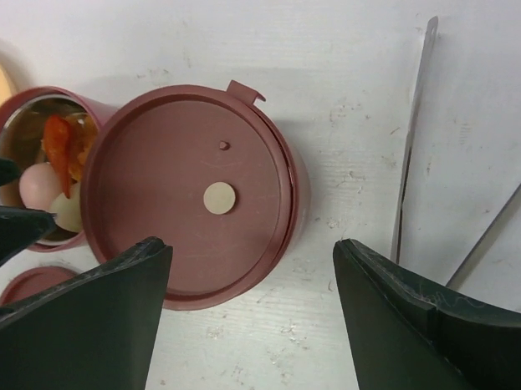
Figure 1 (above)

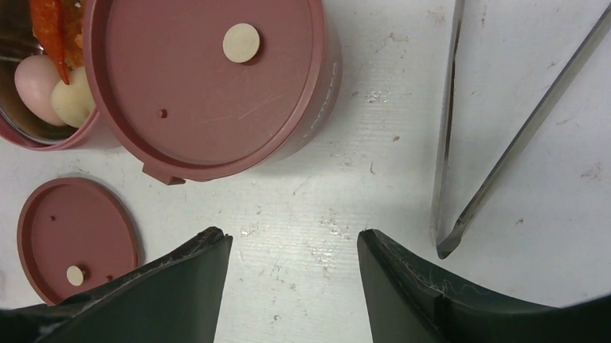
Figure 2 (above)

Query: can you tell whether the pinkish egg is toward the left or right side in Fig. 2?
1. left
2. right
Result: 1. left
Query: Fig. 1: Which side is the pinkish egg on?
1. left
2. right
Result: 1. left
